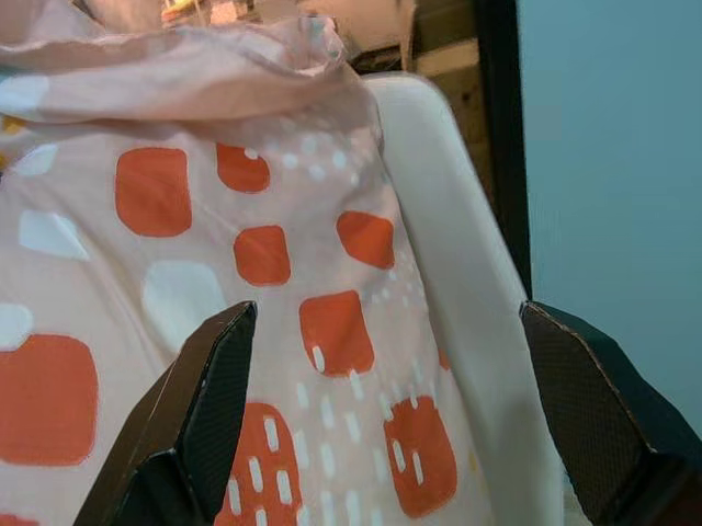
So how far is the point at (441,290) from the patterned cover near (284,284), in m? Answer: Around 0.182 meters.
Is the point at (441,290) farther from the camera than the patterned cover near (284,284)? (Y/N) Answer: Y.
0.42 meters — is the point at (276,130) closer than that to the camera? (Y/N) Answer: Y.
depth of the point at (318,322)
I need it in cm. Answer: Around 28.5 centimeters.
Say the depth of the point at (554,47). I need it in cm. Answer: Around 33.4 centimeters.
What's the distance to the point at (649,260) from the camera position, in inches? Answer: Around 16.7 inches.
